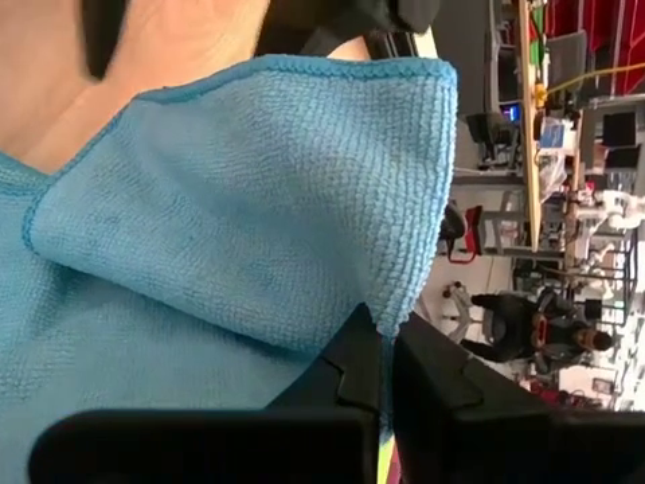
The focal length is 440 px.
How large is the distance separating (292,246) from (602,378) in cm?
515.5

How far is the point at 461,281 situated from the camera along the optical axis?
3.959 metres

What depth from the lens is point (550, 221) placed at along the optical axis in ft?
11.562

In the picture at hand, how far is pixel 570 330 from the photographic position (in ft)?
10.002

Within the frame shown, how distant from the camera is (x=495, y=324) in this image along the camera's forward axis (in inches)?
133.77

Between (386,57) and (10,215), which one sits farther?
(386,57)

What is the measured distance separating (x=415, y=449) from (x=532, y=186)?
2.775m

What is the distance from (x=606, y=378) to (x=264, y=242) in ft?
16.944

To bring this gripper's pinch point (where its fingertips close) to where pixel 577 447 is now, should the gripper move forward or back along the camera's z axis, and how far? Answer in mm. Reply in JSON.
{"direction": "back", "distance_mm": 74}

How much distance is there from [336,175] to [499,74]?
7.837ft

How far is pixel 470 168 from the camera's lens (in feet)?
10.613

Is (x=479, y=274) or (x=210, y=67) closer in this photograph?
(x=210, y=67)

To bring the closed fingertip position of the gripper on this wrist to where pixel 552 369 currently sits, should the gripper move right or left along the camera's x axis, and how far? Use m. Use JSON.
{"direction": "right", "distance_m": 1.731}

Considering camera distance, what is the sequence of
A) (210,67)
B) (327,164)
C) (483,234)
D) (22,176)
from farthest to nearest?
(483,234), (210,67), (22,176), (327,164)

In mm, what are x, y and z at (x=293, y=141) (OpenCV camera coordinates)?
(-7, -24, 104)

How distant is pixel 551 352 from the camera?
312.0 cm

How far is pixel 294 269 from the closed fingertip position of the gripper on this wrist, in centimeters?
2.4

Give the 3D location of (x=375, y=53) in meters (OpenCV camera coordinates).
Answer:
(0.053, -0.187, 0.431)

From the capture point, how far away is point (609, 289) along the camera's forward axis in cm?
406.4

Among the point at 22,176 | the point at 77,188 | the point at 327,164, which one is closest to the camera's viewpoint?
the point at 327,164

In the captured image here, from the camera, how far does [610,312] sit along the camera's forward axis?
4.172 m

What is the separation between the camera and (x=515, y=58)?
2062 millimetres

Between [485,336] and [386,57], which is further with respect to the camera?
[485,336]

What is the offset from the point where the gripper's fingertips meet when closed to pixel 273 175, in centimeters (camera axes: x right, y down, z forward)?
(-2.6, -3.6, 0.0)

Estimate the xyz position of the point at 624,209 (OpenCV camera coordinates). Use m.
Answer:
(2.275, -0.249, 3.192)

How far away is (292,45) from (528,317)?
11.375 feet
